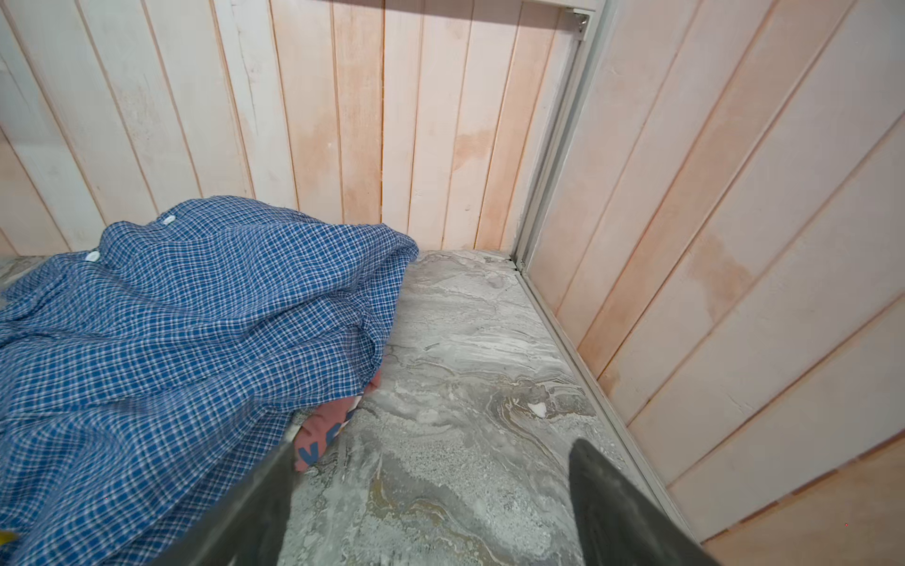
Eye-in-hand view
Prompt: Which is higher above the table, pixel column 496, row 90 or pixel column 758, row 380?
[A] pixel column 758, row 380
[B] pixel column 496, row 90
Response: [B]

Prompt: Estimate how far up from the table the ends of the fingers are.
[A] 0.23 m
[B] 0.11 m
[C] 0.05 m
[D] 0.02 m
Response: [A]

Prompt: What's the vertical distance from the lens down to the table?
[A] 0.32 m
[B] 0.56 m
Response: [A]

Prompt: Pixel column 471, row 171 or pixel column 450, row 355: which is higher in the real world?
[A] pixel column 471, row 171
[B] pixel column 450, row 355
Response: [A]

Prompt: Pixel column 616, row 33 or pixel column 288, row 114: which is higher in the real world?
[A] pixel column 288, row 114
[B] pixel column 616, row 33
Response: [B]

